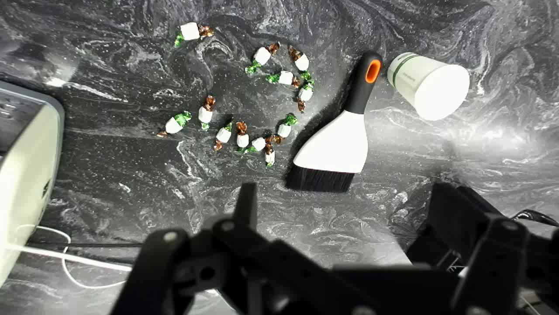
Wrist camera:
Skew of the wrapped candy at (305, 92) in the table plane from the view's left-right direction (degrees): 73
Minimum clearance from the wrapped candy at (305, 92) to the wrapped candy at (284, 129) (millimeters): 17
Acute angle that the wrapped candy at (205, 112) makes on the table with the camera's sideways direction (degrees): 71
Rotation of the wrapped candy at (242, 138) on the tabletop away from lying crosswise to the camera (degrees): 82
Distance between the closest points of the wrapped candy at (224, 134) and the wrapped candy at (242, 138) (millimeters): 10
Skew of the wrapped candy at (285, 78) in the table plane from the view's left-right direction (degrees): 16
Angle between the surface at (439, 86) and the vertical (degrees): 80
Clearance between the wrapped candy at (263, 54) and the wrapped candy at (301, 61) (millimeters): 20
